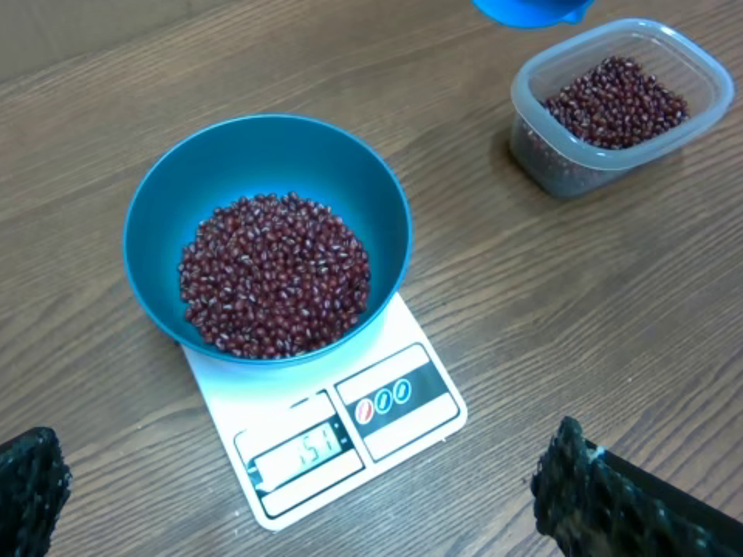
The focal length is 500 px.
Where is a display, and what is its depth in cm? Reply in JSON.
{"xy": [307, 449], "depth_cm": 32.0}
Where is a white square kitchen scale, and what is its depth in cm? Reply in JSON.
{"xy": [325, 420], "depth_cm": 32.7}
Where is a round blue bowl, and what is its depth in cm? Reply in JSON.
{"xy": [267, 153], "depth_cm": 35.0}
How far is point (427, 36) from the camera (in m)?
0.52
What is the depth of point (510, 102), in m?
0.48
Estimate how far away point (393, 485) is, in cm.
32.7
